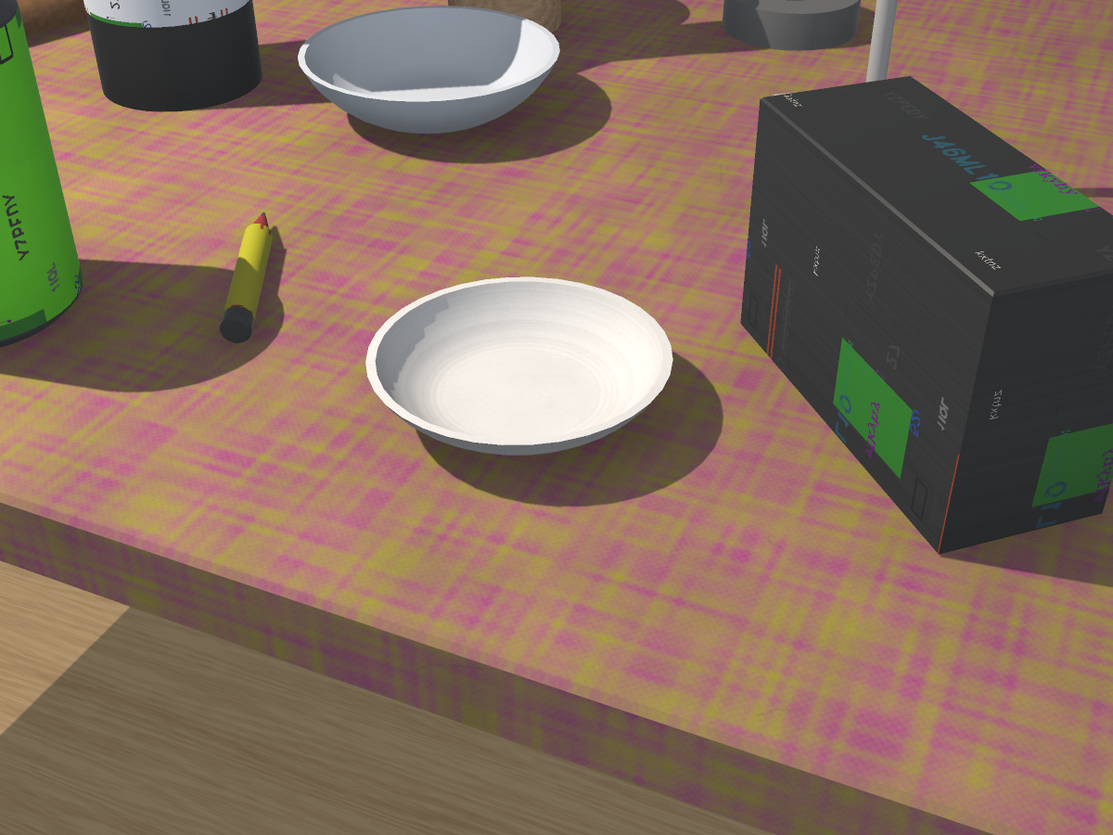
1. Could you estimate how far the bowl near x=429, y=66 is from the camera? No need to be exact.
66 centimeters
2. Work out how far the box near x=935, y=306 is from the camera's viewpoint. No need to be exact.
36 centimeters
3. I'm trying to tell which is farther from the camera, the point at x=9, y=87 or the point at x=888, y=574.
The point at x=9, y=87
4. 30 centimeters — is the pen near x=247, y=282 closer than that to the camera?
No
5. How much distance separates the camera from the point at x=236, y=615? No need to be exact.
39 centimeters
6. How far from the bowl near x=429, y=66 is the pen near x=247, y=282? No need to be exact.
22 centimeters
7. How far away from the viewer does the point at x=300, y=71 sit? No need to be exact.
67 centimeters
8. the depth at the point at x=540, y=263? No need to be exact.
52 centimeters
